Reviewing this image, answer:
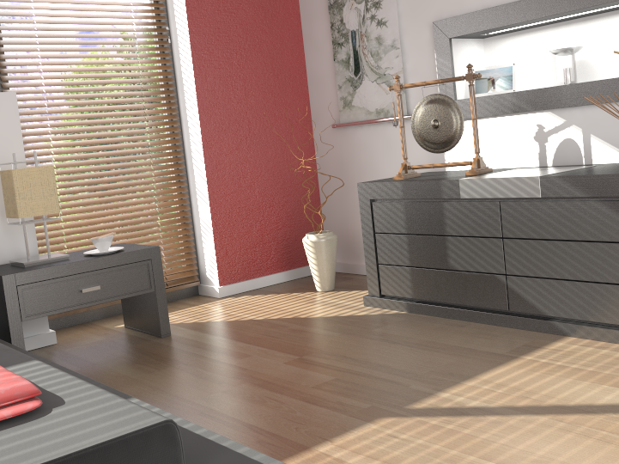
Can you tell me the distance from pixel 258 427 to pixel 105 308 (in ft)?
6.98

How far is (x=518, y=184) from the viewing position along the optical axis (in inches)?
115

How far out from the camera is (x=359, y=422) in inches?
88.5

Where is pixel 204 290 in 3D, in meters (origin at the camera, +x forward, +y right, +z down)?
(4.49, -0.61, 0.34)

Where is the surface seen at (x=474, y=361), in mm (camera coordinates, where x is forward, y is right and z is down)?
(2683, 583, 456)

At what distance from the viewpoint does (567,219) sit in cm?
278

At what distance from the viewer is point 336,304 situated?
3.86 m

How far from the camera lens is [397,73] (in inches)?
161

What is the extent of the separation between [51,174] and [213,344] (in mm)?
1031

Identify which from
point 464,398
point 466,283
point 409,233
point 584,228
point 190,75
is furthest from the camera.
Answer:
point 190,75

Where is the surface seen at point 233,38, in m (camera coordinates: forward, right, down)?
(4.40, -0.44, -1.12)

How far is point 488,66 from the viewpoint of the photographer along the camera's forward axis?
3.77 meters

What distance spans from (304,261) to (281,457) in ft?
8.95

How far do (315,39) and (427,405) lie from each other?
9.44ft

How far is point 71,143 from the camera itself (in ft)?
13.2

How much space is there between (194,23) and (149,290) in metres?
1.60

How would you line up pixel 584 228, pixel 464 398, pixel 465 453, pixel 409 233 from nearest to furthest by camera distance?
pixel 465 453, pixel 464 398, pixel 584 228, pixel 409 233

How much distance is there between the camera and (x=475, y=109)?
338 centimetres

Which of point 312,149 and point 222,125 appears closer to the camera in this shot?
point 222,125

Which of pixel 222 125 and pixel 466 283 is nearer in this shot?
pixel 466 283

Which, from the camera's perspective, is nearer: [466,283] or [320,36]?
[466,283]

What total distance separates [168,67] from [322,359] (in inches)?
86.1

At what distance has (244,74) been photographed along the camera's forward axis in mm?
4451
